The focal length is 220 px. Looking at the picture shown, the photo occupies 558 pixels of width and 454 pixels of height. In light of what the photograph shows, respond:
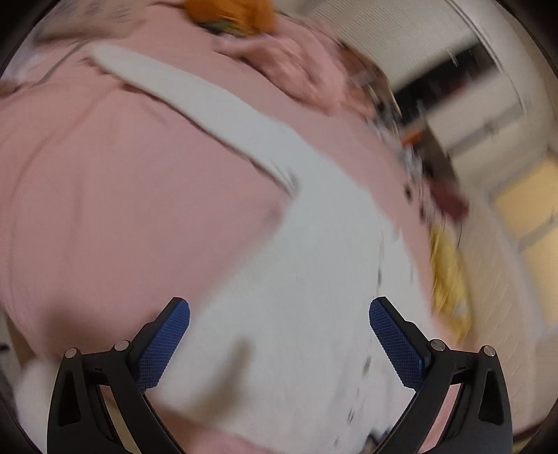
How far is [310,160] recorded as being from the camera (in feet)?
1.288

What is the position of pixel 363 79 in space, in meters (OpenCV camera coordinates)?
(0.407, -0.756, 0.770)

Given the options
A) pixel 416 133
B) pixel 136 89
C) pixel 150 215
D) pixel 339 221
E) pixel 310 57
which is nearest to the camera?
pixel 150 215

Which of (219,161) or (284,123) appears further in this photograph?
(284,123)

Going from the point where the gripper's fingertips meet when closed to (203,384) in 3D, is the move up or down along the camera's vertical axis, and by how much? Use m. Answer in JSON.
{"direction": "down", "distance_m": 0.086}

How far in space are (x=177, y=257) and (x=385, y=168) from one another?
0.984m

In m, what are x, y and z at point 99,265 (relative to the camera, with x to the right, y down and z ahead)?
(-0.139, 0.022, 0.123)

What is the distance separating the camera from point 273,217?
0.269 metres

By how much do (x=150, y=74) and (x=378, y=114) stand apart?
5.078ft

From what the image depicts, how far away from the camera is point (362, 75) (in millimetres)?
768

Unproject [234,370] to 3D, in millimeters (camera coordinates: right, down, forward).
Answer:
(-39, 117, 161)

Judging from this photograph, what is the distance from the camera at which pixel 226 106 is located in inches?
11.84

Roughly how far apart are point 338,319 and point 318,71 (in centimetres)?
66.1

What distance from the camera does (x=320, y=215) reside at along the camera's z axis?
33.0 centimetres

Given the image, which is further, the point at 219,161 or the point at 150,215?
the point at 219,161

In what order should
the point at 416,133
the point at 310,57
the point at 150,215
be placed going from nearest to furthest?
1. the point at 150,215
2. the point at 310,57
3. the point at 416,133

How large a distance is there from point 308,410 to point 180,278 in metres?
0.190

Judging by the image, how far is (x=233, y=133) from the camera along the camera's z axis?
28.3 centimetres

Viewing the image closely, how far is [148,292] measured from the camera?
14.3cm

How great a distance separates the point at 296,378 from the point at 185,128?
0.317 meters

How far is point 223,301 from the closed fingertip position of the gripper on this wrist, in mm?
77

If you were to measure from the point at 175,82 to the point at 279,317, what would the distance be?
0.367 meters

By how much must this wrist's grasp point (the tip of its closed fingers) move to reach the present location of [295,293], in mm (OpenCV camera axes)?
(19, 28, 105)

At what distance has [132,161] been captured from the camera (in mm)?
171

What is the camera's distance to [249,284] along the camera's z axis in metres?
0.209

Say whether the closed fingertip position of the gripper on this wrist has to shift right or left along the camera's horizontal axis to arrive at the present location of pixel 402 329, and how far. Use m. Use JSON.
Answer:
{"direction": "right", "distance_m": 0.051}
